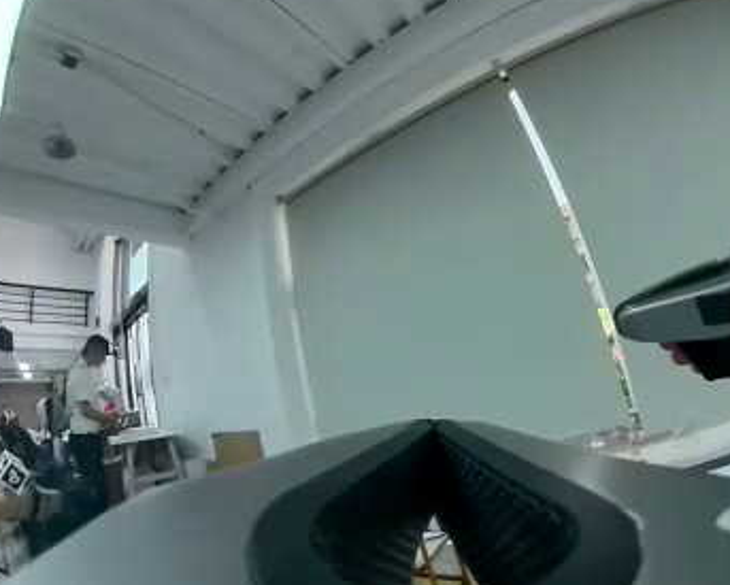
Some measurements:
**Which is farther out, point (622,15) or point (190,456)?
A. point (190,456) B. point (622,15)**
A. point (190,456)

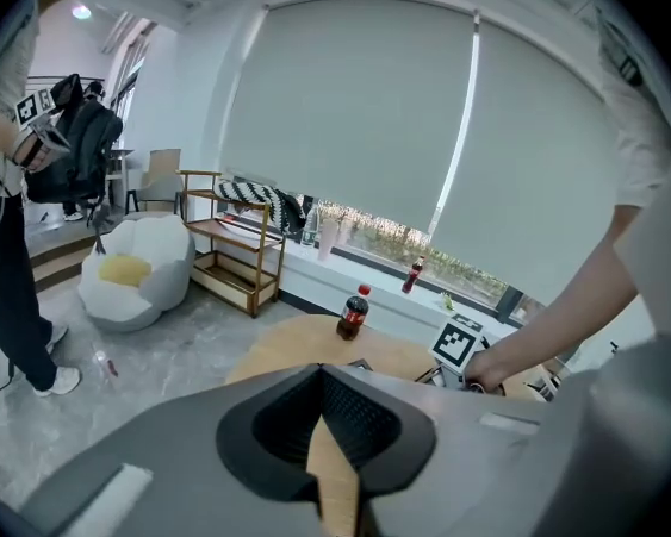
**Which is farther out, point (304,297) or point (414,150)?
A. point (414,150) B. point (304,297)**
B. point (304,297)

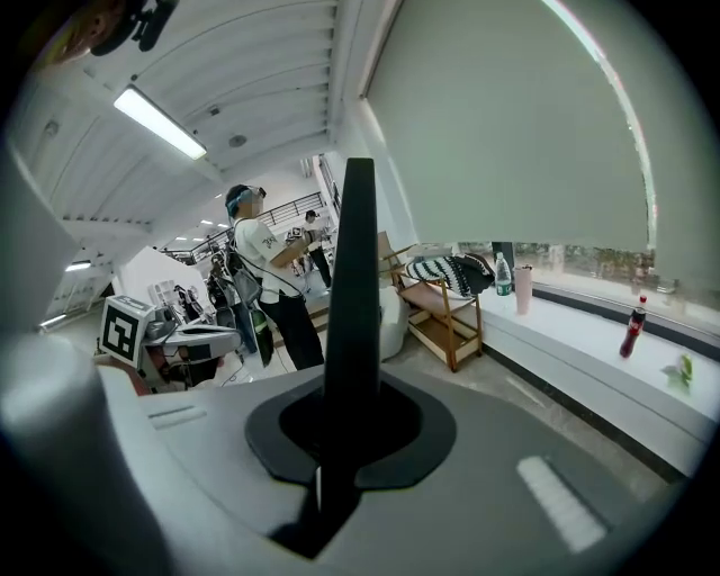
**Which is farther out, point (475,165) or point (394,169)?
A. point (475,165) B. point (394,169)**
B. point (394,169)

